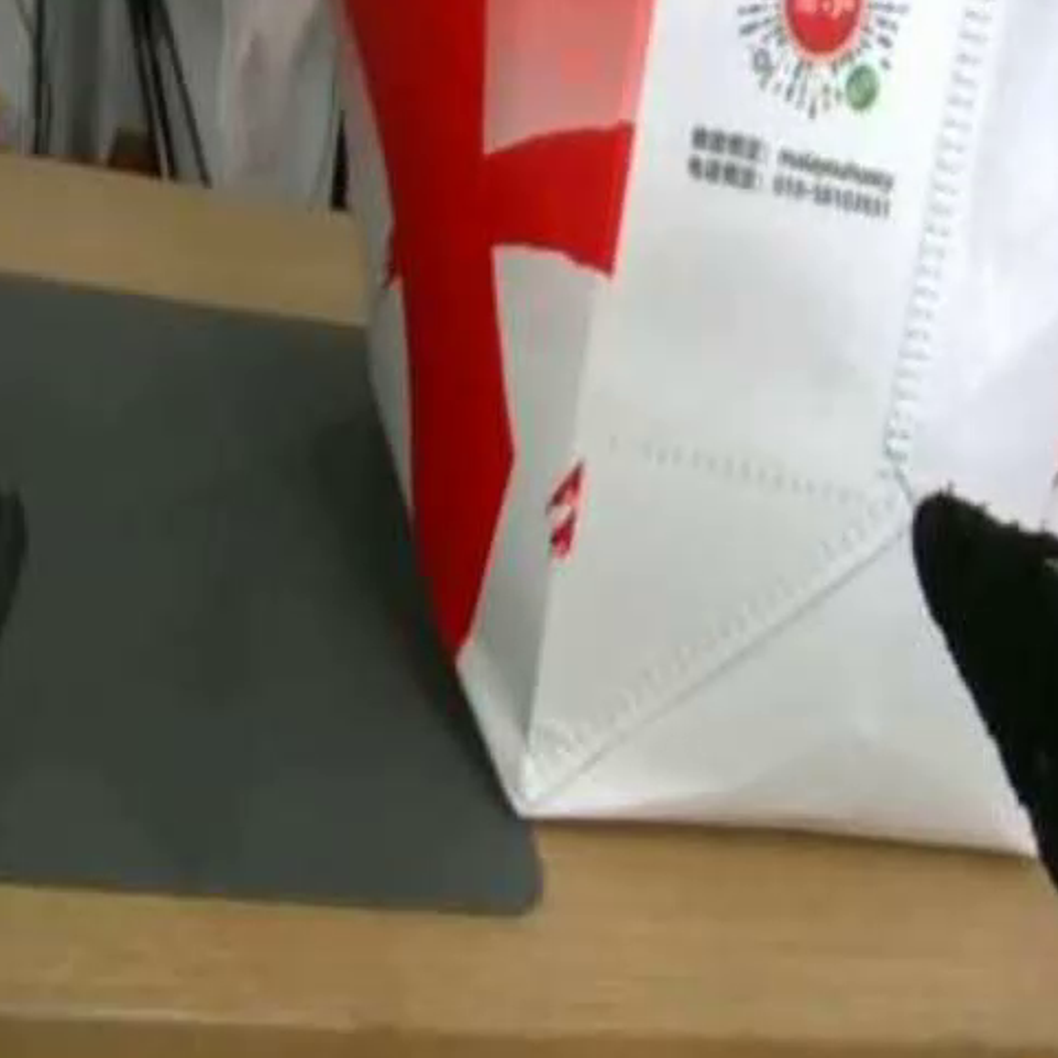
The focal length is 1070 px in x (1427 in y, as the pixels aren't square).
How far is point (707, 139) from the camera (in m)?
0.271
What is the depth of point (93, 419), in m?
0.509
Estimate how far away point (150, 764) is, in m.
0.346
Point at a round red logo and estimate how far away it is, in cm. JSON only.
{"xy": [823, 1], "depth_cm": 26.3}
